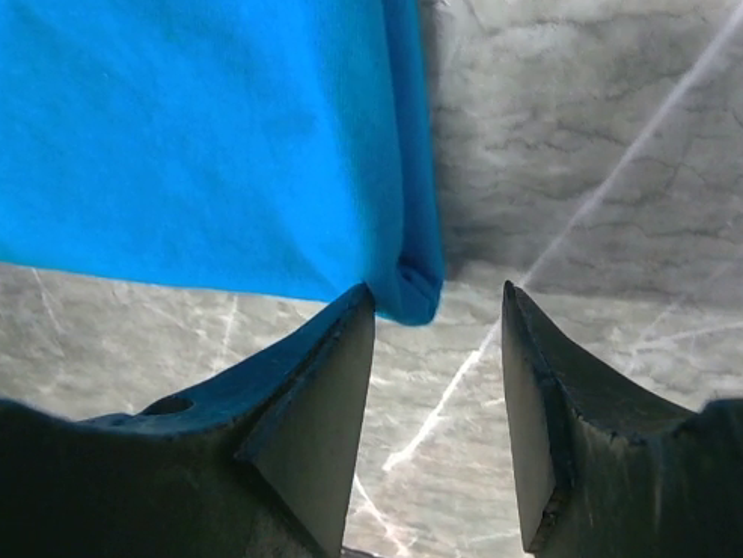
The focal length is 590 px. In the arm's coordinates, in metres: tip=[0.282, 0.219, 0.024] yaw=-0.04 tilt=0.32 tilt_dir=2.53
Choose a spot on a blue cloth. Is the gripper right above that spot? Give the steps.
Blue cloth: pixel (195, 100)
Spot straight below the gripper: (441, 283)
Offset right in the image ~ -0.057 m
Offset up in the image ~ 0.047 m
Image right, in the arm's axes = (cos(yaw), sin(yaw)) = (cos(-0.04), sin(-0.04)) = (0.999, -0.040)
Image up, in the arm's axes = (-sin(yaw), cos(yaw)) = (0.040, 0.999)
Move = offset right * image right + offset up * image up = -0.057 * (0.999, -0.040) + 0.047 * (0.040, 0.999) = (-0.055, 0.049) m
Target = tip + move = (0.282, 0.219) + (-0.055, 0.049) = (0.227, 0.268) m
Length of the move = sqrt((-0.055)**2 + 0.049**2) = 0.074 m
Lined up (within 0.02 m)? 0.074 >= 0.02, so no
